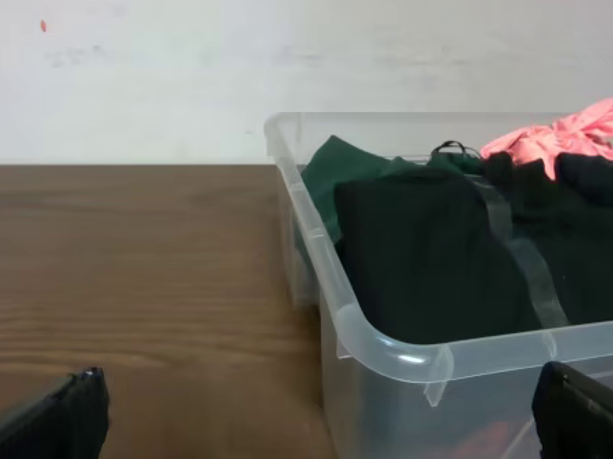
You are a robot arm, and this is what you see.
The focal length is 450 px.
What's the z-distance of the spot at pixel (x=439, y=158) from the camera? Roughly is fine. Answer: The spot at pixel (x=439, y=158) sits about 0.30 m away.
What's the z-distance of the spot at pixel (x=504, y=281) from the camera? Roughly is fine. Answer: The spot at pixel (x=504, y=281) sits about 0.20 m away.
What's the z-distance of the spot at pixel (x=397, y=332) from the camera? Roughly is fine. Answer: The spot at pixel (x=397, y=332) sits about 0.19 m away.
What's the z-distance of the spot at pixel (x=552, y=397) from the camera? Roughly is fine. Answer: The spot at pixel (x=552, y=397) sits about 0.09 m away.
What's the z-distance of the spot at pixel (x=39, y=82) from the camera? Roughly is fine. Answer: The spot at pixel (x=39, y=82) sits about 0.54 m away.
